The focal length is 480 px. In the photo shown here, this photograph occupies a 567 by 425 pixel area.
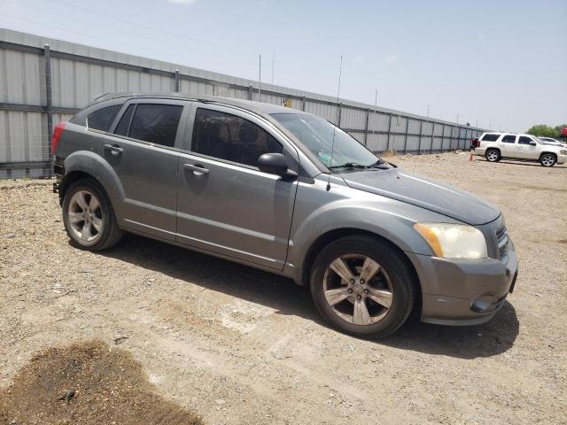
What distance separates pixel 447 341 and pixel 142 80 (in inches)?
397

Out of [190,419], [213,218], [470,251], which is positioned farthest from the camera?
[213,218]

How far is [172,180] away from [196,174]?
28 cm

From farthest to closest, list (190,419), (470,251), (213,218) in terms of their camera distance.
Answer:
(213,218) > (470,251) > (190,419)

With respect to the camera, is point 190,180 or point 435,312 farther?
point 190,180

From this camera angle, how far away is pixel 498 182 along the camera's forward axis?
1614cm

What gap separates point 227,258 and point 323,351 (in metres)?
1.30

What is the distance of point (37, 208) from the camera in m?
7.11

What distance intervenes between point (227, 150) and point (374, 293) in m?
1.80

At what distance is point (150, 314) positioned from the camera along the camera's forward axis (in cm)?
381

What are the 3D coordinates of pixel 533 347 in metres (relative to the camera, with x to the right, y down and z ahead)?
(1.93, 1.04, 3.71)

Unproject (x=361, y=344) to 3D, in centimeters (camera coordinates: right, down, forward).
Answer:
(58, 98, 355)

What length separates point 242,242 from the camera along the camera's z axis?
4113mm

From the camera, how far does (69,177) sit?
5160 mm

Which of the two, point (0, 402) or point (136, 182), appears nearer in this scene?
point (0, 402)

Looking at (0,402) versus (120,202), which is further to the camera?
(120,202)

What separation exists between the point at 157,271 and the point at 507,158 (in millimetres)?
27407

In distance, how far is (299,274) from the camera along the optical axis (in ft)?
12.8

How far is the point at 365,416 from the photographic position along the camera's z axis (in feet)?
8.84

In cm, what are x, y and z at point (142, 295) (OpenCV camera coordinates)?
(-123, 72, 420)

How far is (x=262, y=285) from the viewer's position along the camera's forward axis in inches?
184

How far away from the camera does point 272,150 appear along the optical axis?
407 cm

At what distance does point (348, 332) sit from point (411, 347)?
473mm
